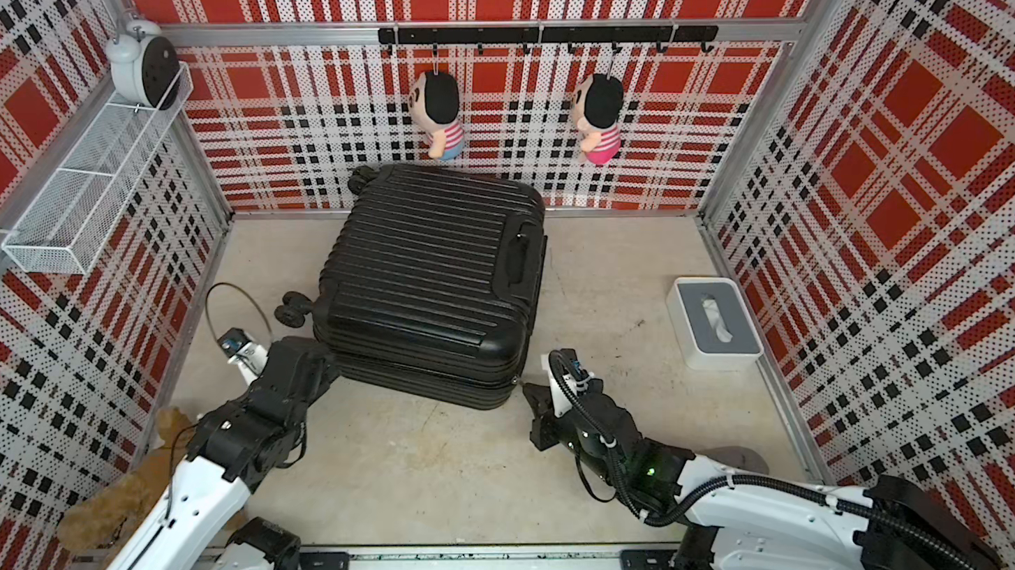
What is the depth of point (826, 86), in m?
0.90
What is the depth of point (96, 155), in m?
0.80
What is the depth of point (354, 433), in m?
0.90
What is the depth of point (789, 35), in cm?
91.6
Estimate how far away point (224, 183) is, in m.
1.21
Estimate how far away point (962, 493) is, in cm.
66.9
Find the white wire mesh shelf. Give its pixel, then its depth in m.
(70, 222), 0.705 m
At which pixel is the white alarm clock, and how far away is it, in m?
(145, 64), 0.794 m
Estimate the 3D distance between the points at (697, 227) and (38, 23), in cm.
130.1
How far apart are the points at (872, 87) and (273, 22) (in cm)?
99.7
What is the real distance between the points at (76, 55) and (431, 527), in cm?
92.3
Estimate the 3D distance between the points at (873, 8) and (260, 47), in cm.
102.8
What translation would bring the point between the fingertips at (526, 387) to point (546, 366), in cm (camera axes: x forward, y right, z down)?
-7.6, 1.7, -5.0
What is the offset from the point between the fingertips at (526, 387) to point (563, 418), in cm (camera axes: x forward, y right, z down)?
-10.5, 3.6, 1.8
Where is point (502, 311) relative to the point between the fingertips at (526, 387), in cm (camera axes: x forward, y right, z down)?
-1.0, -4.0, -12.4
